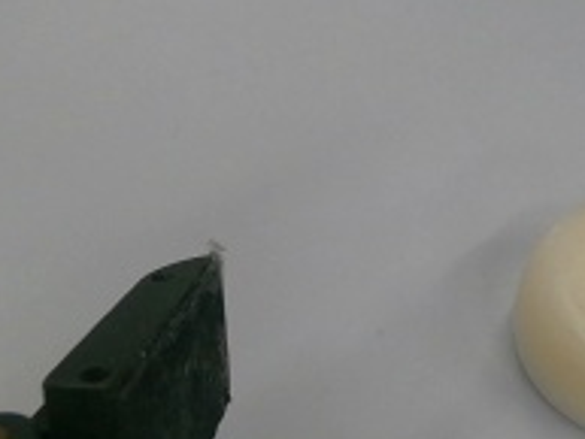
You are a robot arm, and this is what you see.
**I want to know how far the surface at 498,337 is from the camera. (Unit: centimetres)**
19.3 centimetres

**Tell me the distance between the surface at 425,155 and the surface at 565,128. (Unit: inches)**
2.3 inches

